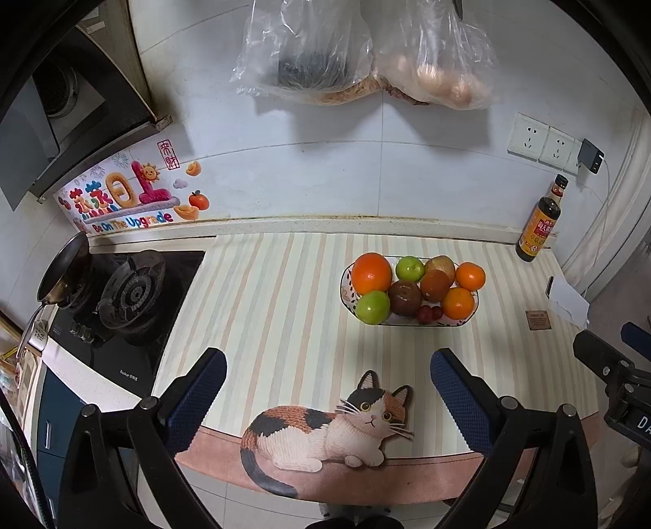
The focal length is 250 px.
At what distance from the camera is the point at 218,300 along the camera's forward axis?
50.7cm

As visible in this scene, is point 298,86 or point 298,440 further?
point 298,440

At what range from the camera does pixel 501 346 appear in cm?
38.6

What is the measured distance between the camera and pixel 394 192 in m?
0.501

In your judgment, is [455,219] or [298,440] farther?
[455,219]

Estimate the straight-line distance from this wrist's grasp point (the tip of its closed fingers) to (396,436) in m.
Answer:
0.310

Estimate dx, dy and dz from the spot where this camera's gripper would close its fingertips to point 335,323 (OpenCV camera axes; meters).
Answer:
(0.015, 0.053, 0.327)

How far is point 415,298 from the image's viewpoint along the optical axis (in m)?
0.407

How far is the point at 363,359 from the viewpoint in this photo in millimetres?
410

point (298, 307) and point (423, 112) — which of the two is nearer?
point (423, 112)

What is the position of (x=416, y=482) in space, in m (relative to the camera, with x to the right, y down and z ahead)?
(0.138, 0.319, 0.270)

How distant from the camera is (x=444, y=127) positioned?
360 mm

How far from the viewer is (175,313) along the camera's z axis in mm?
491

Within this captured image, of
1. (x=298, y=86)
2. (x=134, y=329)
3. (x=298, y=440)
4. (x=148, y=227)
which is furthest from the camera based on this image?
(x=148, y=227)

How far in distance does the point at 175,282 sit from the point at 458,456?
27.87 inches

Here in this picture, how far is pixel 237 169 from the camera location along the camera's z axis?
0.483 metres

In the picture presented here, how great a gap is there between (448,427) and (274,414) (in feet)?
0.949

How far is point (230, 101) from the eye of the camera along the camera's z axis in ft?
1.156

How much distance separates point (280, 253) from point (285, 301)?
13.1cm

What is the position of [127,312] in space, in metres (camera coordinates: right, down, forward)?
(-0.498, 0.089, 0.471)

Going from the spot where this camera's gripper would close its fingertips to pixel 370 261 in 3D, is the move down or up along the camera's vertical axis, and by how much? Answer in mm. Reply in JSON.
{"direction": "up", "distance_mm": 61}

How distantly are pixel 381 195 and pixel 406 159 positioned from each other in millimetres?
104

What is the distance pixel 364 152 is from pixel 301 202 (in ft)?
0.614

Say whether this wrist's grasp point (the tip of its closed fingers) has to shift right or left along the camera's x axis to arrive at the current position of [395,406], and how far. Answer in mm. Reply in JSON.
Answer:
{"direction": "right", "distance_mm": 110}

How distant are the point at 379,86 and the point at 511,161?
1.041ft

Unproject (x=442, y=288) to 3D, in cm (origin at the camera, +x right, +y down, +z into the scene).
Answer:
(19.9, 2.1, 39.8)

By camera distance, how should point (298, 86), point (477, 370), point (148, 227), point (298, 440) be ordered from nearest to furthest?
point (298, 86), point (298, 440), point (477, 370), point (148, 227)
